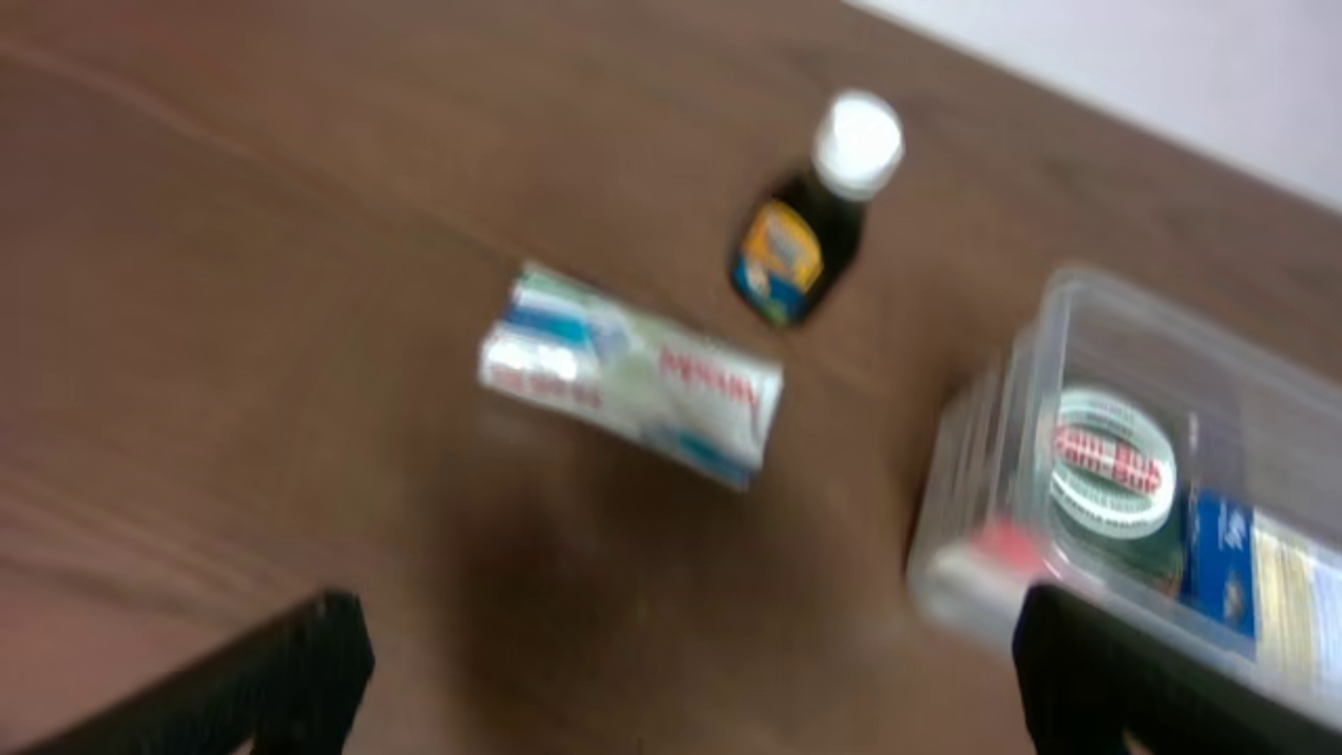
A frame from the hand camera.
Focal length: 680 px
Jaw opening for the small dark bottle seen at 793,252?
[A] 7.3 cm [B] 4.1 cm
[B]
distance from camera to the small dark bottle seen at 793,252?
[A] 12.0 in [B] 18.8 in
[A]
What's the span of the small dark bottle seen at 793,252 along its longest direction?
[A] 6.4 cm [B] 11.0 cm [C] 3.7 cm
[B]
